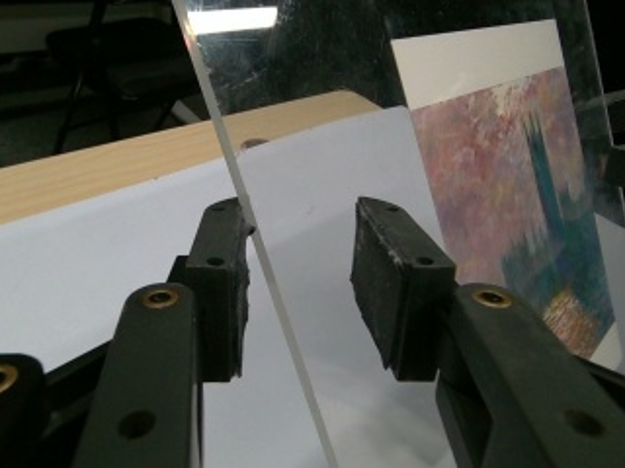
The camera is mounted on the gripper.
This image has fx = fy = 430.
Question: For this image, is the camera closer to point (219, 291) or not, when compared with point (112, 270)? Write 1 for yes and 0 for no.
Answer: 1

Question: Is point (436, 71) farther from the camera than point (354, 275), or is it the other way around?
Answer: point (436, 71)

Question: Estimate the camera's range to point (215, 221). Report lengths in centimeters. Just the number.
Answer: 9.7

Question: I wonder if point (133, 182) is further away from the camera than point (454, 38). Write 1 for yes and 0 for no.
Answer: 1

